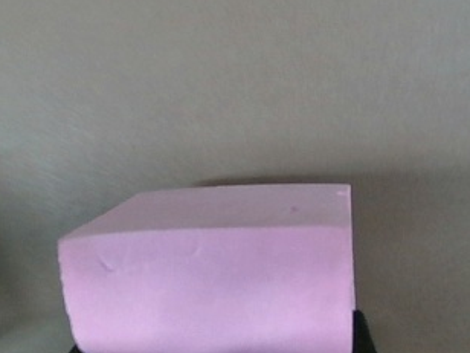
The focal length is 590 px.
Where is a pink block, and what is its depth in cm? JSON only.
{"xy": [209, 297], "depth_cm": 12.2}
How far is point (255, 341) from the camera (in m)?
0.123
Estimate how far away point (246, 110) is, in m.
0.198
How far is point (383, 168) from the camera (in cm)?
19.0
